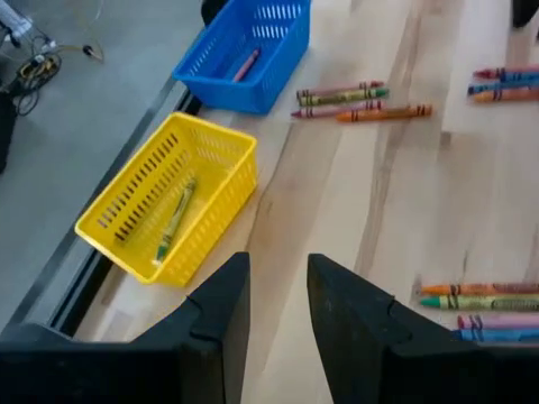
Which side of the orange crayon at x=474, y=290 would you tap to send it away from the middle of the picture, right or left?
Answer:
left
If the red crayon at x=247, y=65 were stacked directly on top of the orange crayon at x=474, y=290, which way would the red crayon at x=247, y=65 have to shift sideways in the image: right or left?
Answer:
right
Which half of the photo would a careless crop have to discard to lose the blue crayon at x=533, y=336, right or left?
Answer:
right
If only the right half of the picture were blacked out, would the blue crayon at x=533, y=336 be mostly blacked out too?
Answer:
yes
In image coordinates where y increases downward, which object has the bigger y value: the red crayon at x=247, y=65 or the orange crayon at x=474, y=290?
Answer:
the orange crayon
